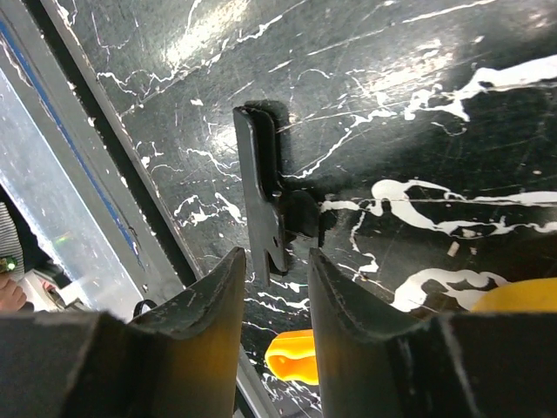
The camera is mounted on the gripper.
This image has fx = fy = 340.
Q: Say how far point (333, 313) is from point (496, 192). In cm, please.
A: roughly 7 cm
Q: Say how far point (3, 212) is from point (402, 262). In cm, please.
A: roughly 110 cm
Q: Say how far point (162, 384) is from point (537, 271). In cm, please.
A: roughly 12 cm
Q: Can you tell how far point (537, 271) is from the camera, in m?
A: roughly 0.11 m
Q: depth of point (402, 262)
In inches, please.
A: roughly 6 in
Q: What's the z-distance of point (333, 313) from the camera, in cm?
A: roughly 8 cm
